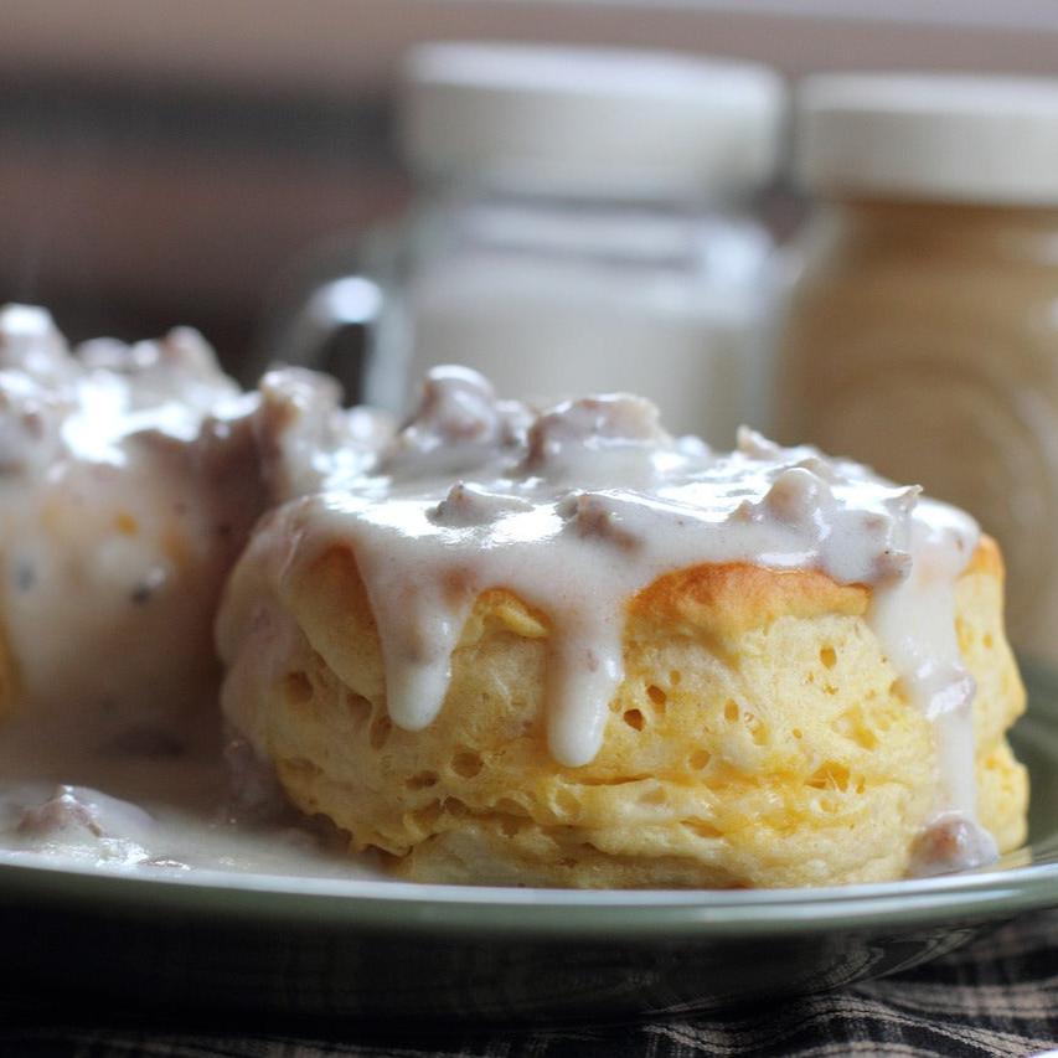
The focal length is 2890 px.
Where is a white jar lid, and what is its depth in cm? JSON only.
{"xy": [591, 118], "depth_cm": 39.7}
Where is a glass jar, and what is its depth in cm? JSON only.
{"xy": [581, 231], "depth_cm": 41.5}
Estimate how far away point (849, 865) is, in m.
0.253
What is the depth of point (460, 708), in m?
0.249
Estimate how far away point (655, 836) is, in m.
0.247
